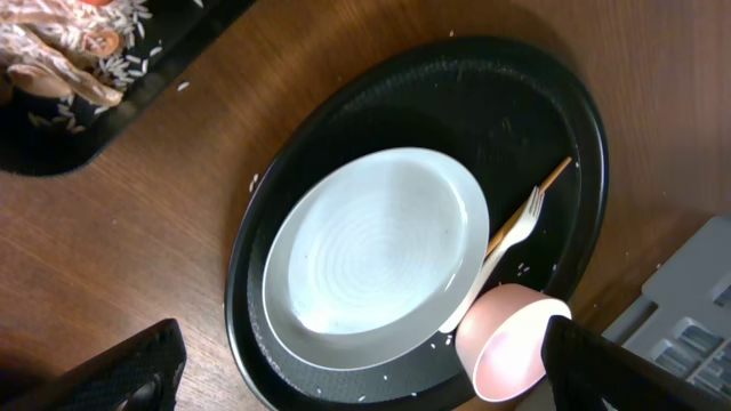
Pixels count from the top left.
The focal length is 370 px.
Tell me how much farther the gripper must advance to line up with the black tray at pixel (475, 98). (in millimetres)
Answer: Approximately 211 millimetres.
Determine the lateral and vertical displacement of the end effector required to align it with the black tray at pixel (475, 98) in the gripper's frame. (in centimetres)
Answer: It's 8.1 centimetres right and 2.3 centimetres up in the gripper's frame.
